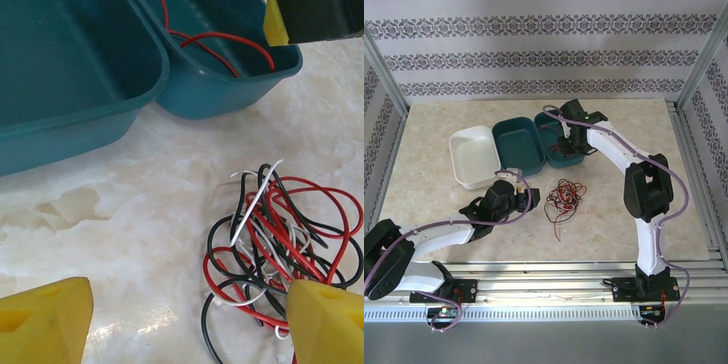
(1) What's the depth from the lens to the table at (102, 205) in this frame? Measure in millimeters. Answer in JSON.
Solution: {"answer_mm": 207}
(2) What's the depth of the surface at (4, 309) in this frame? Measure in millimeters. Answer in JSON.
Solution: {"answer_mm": 72}
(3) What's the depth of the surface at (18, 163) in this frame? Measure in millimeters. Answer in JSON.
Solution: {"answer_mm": 173}
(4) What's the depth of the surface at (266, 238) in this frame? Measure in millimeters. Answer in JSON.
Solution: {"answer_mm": 203}
